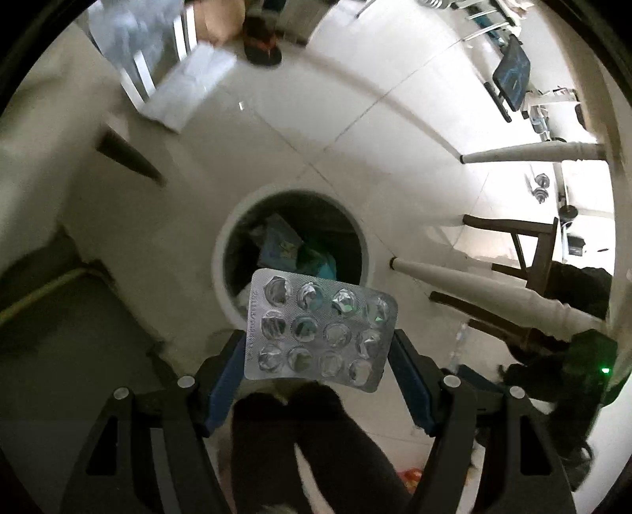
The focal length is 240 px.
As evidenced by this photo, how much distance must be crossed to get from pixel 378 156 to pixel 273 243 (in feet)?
1.49

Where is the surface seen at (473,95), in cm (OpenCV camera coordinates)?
(79.2, -88.3, 80.4)

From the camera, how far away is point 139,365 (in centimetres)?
39.7

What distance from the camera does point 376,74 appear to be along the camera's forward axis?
1.984 ft

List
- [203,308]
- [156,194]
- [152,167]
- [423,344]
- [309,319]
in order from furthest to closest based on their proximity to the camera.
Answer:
[423,344] → [203,308] → [156,194] → [152,167] → [309,319]

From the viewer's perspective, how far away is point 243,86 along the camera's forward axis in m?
0.48

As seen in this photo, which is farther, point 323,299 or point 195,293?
point 195,293

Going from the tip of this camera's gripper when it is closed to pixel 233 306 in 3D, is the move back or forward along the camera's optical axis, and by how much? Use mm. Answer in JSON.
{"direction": "forward", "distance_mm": 201}

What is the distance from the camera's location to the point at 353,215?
14.29 inches

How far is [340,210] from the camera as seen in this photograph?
36.4 cm

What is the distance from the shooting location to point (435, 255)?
2.698ft

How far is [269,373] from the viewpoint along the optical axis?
0.12 metres

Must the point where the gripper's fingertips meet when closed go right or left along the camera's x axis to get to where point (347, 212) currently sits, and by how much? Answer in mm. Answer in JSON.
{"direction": "right", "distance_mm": 45}

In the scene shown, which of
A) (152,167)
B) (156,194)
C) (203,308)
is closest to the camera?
(152,167)

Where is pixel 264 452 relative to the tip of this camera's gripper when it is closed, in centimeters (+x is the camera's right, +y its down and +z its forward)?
(-10.2, 30.8, 21.8)

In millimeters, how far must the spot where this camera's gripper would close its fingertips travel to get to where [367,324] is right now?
28

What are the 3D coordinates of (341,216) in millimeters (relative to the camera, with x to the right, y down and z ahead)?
(37, -84, 379)

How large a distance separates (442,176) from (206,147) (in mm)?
791

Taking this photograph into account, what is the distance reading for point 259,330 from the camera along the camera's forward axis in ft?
0.41

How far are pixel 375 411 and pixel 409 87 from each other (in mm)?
1283

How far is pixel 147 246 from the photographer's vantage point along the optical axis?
47.3cm

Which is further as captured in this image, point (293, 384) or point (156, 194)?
point (293, 384)

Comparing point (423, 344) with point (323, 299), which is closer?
point (323, 299)

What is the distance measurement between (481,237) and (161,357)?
1.29 metres

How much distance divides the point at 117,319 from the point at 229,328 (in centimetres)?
29.4

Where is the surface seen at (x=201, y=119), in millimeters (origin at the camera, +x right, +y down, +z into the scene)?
(-288, -365, 461)

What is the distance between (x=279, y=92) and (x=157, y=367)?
76.9 centimetres
